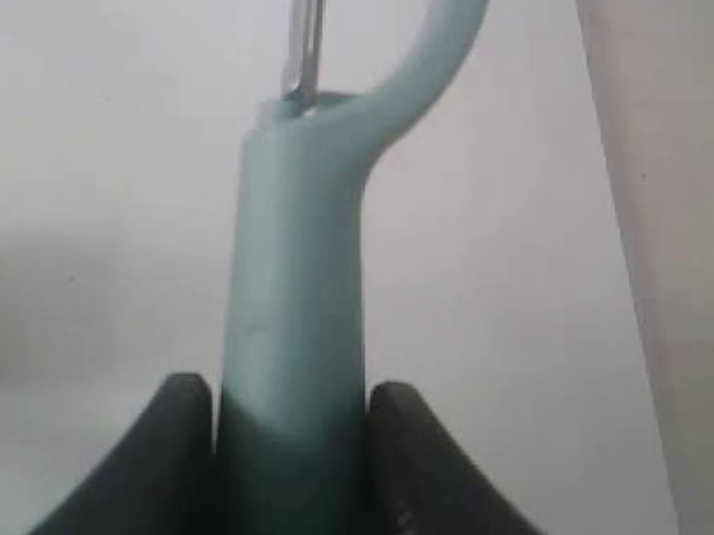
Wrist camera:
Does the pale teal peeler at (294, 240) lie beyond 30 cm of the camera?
no
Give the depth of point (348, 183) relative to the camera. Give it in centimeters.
11.6 cm
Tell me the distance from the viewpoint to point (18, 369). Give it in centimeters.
35.3 cm
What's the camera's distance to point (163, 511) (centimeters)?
8.4 cm
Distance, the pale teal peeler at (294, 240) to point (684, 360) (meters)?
0.420 m
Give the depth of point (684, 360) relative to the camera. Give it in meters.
0.486 m
